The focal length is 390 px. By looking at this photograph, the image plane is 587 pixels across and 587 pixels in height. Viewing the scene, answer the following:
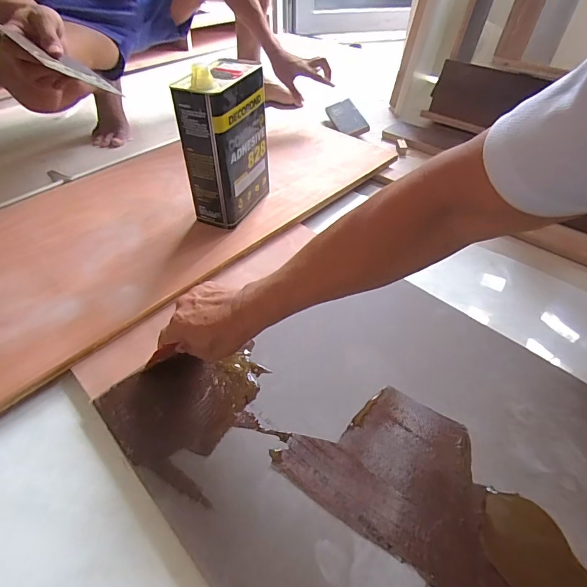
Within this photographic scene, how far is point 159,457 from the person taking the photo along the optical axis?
0.461 m

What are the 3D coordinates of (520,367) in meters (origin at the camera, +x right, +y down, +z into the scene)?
(0.314, 0.102, 0.542)

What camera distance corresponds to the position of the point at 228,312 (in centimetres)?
43.3

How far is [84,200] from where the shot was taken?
81.1 cm

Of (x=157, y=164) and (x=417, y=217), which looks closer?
(x=417, y=217)

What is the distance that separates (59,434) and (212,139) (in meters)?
0.482

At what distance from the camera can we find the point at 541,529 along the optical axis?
41.0cm

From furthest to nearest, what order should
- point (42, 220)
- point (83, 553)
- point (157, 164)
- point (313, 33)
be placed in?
point (313, 33)
point (157, 164)
point (42, 220)
point (83, 553)

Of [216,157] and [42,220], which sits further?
[42,220]

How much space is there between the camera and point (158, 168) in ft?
3.053

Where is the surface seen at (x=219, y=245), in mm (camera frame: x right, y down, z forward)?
(-136, -89, 719)

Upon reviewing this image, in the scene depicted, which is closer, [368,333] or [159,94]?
[368,333]

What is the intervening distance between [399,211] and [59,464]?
487 millimetres

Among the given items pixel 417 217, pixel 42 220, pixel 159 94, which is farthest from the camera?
pixel 159 94

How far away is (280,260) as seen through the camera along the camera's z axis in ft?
2.383

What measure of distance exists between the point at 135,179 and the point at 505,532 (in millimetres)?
901

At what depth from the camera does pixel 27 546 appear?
0.418 metres

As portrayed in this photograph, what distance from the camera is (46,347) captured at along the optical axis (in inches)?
22.21

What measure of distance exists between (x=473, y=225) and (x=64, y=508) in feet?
1.708

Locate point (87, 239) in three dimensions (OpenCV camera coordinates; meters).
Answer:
(-0.387, -0.103, 0.734)

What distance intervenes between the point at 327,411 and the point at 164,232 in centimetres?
46.0

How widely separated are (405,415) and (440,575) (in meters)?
0.165

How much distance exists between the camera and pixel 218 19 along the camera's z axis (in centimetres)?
176.5
